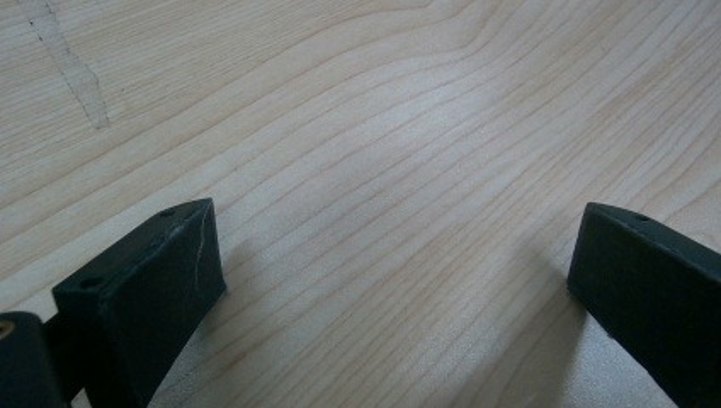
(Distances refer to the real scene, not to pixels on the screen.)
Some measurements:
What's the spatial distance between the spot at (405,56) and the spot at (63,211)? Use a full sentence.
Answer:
The actual distance between the spot at (405,56) and the spot at (63,211) is close to 4.7 in.
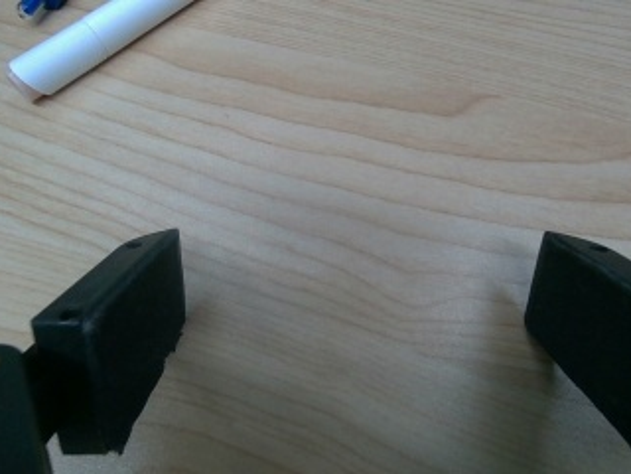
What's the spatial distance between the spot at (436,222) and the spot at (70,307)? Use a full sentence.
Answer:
The actual distance between the spot at (436,222) and the spot at (70,307) is close to 3.5 in.
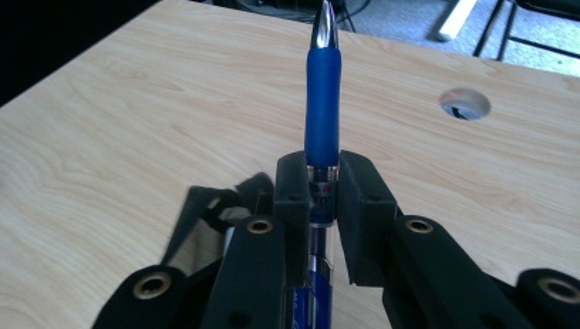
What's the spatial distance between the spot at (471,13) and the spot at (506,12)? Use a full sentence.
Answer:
The actual distance between the spot at (471,13) and the spot at (506,12) is close to 13.0 in.
